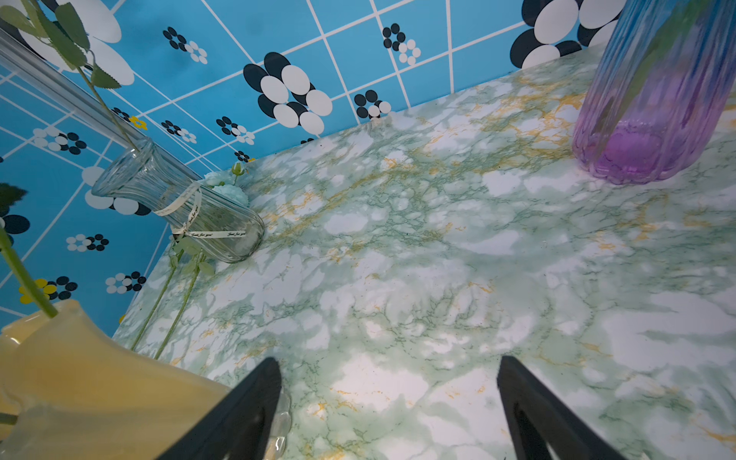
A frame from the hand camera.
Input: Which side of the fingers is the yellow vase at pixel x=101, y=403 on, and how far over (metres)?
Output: Roughly 0.178 metres to the left.
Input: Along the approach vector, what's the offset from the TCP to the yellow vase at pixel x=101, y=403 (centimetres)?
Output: It's 3.4 centimetres.
